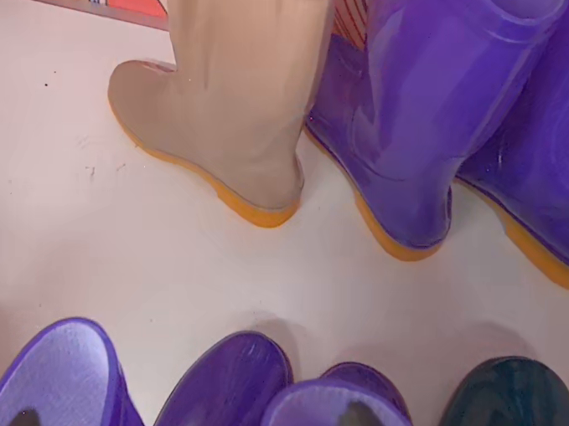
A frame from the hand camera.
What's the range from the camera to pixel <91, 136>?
22.6 inches
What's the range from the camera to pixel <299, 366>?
18.4 inches
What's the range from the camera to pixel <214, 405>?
15.3 inches
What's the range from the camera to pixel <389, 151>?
16.9 inches
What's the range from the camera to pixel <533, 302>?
19.7 inches
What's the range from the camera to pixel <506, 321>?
19.3 inches
